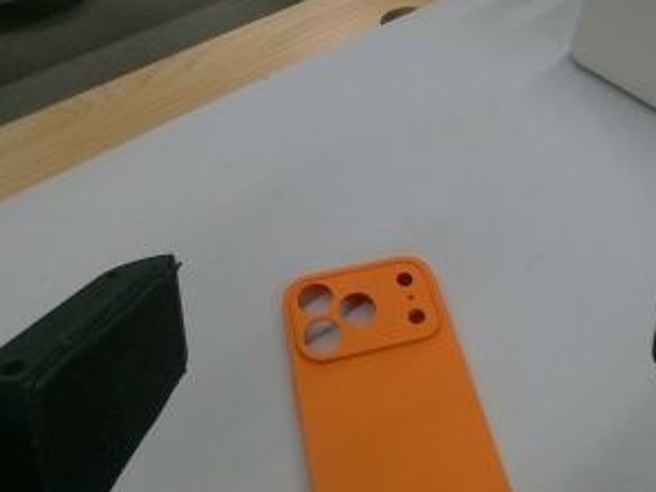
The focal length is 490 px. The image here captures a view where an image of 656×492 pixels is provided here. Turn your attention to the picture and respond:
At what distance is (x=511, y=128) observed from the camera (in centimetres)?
30.1

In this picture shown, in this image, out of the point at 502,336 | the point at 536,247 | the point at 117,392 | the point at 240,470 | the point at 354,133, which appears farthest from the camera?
the point at 354,133

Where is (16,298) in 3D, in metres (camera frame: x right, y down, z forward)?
(-0.157, 0.027, 0.260)

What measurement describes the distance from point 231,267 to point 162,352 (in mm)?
180

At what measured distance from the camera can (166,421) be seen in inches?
8.60

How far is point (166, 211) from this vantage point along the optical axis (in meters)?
0.284

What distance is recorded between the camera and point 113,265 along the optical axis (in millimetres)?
267

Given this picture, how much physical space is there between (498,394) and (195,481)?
0.133 m

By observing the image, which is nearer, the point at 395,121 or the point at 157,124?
the point at 395,121

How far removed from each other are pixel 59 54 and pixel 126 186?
4.473 feet

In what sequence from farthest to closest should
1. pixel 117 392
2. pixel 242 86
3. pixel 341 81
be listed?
pixel 242 86 > pixel 341 81 > pixel 117 392

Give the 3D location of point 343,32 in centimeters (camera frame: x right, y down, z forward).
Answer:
(1.3, -17.7, 39.9)

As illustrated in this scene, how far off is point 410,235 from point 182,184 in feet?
0.452

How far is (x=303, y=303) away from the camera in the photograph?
0.242 meters

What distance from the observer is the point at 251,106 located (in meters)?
0.328

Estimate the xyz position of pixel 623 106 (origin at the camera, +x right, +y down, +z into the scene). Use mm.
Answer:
(196, -93, 305)

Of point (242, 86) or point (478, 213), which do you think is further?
point (242, 86)

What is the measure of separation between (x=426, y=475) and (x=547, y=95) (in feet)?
0.839

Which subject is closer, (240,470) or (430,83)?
(240,470)

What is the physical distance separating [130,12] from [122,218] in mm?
1478

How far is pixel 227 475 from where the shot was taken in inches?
8.05

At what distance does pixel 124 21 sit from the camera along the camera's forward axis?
147.5cm

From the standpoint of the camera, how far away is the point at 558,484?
190 mm
